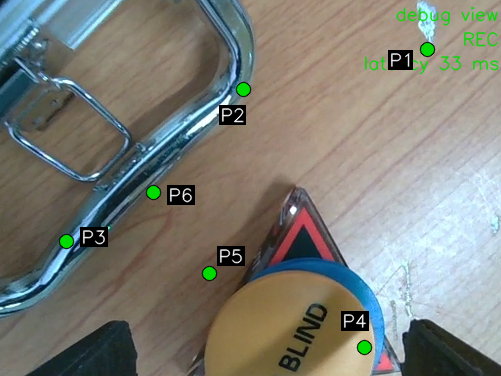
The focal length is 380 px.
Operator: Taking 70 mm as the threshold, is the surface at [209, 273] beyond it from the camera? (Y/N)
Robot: Y
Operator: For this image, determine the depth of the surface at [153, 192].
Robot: 113 mm
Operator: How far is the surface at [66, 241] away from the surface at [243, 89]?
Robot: 62 mm
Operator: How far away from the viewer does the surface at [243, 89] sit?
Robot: 104 mm
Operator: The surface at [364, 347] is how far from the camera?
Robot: 106 mm
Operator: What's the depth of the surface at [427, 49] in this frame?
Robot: 119 mm
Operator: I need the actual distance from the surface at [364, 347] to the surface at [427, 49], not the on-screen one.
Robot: 93 mm
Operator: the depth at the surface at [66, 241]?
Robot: 101 mm
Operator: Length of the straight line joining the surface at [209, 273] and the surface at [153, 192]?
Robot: 30 mm
